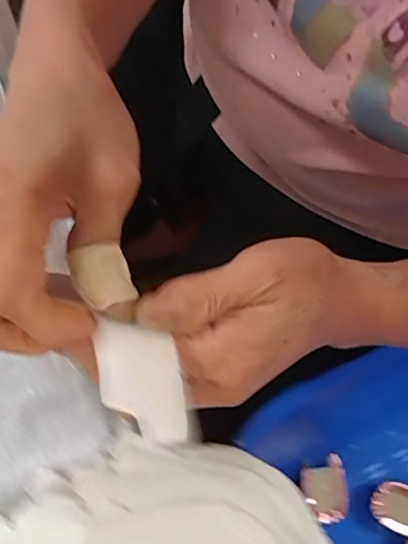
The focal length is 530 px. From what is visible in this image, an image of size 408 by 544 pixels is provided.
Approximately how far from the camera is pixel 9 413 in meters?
0.270

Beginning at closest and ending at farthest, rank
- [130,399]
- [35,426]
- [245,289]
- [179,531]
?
1. [130,399]
2. [245,289]
3. [179,531]
4. [35,426]

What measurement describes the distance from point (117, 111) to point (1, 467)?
0.187 m

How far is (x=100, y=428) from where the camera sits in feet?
0.877

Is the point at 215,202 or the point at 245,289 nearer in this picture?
the point at 245,289

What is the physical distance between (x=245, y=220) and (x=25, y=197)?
0.279 meters

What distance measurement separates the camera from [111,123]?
0.190 m

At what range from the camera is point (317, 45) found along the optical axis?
263 millimetres

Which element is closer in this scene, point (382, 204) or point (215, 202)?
point (382, 204)

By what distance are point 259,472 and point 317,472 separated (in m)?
0.260

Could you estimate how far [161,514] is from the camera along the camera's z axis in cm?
24.4

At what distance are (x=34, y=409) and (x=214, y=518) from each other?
0.106m

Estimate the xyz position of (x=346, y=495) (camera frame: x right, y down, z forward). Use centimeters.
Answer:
(13.1, 20.8, 50.6)

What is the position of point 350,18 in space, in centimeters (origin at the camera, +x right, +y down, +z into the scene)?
(6.5, -11.4, 24.6)

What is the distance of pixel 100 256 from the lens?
0.641 ft

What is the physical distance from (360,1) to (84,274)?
172 mm

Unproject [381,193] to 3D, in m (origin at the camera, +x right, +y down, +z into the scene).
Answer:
(0.105, -0.046, 0.325)

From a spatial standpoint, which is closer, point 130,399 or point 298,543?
point 130,399

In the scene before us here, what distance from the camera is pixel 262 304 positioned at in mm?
209

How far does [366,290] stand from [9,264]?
149 millimetres

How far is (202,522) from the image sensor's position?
0.811 ft

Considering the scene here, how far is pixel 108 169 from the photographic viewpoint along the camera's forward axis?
0.618 ft

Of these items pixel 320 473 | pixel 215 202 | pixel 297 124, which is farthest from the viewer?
pixel 320 473
